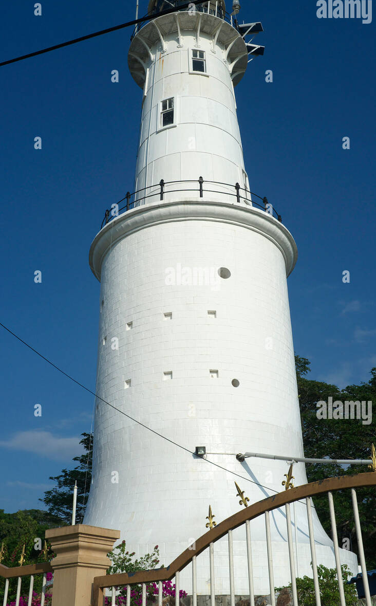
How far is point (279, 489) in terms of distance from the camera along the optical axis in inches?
701

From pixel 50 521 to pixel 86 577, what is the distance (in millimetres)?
41632

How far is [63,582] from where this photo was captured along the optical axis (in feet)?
23.0

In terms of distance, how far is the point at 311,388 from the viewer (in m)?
35.3

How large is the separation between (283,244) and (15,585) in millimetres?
13965

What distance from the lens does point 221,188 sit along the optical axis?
73.1 feet

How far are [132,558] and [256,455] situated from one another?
438 cm

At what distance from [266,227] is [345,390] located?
16972 mm

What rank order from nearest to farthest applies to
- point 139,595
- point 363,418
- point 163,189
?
point 139,595, point 163,189, point 363,418

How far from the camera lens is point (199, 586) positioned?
15.2 metres

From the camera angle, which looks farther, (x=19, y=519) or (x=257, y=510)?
(x=19, y=519)

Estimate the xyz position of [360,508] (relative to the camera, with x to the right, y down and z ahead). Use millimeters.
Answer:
(7573, 9003, 27155)

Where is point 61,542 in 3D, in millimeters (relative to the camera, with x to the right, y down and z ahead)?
(-1461, 2772, 7188)

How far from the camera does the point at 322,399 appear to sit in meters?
34.8

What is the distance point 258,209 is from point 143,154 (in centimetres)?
596

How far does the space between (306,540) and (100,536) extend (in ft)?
36.1

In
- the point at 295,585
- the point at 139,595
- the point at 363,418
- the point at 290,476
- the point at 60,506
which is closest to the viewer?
the point at 295,585

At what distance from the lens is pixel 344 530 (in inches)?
1158

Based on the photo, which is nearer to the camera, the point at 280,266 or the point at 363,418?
the point at 280,266

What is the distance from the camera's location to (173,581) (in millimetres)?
14609

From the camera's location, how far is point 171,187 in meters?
22.2

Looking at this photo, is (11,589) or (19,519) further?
(19,519)

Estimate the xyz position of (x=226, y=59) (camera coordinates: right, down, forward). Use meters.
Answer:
(1.66, -10.55, 26.82)
